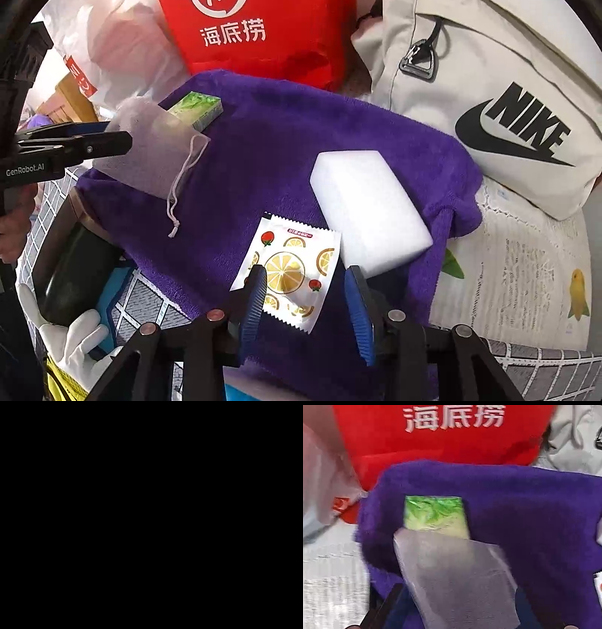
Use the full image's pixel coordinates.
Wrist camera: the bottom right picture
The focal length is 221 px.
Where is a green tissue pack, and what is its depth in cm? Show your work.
Pixel: (435, 517)
Edges: (403, 516), (466, 517)
Apparent size = sqrt((466 - 403)**2 + (517 - 516)**2) = 63 px
Physical size ~ 5.8 cm
Distance from the camera = focal length * physical size / apparent size = 221 * 5.8 / 63 = 20.3 cm
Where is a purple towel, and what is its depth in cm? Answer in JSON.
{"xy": [552, 511], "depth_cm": 24.6}
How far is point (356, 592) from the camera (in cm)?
18.3
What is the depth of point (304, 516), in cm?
17.7
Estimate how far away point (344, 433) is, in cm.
17.8
